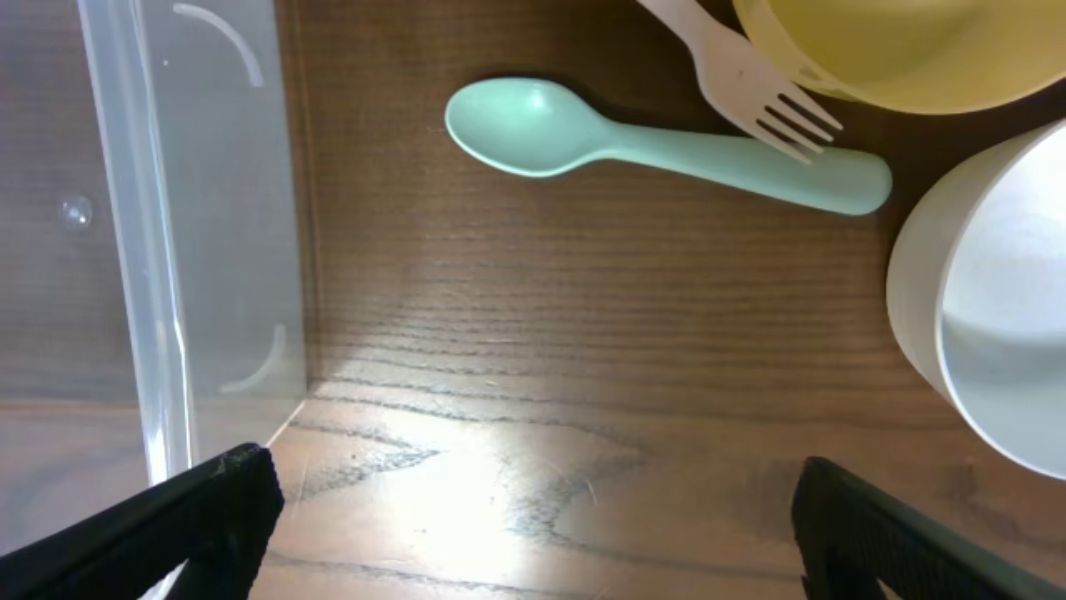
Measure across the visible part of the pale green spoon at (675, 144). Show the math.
Actual size ≈ 15.9 cm
Edge pixels: (445, 117), (888, 170)
Size in the image = √((888 − 445)² + (170 − 117)²) = 446 px
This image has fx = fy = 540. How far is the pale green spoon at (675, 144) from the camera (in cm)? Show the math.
Distance = focal length × actual size ÷ size in the image = 540 × 15.9 ÷ 446 = 19.3 cm
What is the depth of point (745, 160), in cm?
19.1
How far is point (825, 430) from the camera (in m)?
0.217
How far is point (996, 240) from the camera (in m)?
0.199
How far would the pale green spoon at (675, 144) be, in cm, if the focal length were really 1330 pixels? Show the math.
Distance = focal length × actual size ÷ size in the image = 1330 × 15.9 ÷ 446 = 47.4 cm
